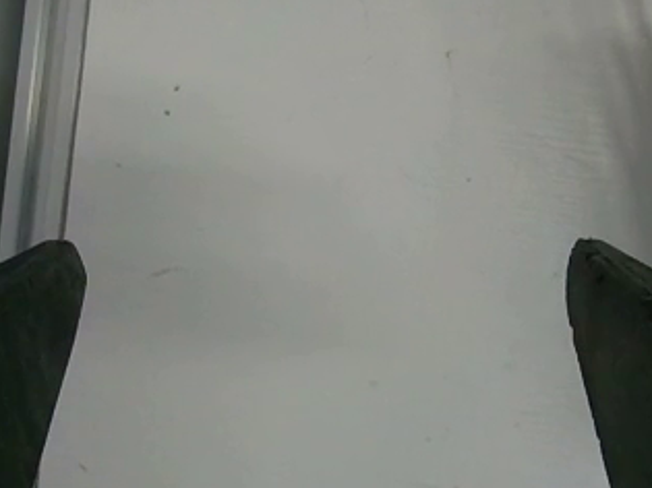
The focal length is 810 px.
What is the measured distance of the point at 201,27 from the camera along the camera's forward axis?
38.5 cm

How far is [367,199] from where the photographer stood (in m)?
0.38

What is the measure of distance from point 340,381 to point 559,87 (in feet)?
0.56

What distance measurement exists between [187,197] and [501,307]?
0.518ft

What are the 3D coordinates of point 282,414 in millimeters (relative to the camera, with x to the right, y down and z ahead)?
(-20, 80, 395)

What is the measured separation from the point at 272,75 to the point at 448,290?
0.13 metres

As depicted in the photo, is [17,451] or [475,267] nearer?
[17,451]

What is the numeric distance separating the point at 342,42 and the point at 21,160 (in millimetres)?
178

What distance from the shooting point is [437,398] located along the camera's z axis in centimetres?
38.4

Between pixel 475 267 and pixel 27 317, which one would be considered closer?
pixel 27 317

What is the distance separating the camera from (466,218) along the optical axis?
14.75 inches

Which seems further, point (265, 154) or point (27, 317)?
point (265, 154)

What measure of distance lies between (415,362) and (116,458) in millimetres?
154

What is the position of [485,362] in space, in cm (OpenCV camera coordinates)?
(7.4, 5.4, 37.9)

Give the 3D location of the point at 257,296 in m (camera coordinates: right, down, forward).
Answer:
(-0.032, 0.024, 0.392)

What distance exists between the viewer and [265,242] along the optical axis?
38.9 centimetres

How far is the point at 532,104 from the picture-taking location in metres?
0.37

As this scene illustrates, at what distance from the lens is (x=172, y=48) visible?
0.39m

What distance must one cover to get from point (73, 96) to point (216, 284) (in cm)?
11.7

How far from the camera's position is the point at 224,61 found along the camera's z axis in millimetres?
385

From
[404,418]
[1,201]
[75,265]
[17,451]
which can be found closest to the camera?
[17,451]

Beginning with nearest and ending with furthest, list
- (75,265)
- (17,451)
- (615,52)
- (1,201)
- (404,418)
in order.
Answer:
(17,451), (75,265), (615,52), (404,418), (1,201)

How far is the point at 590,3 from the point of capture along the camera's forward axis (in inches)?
14.10
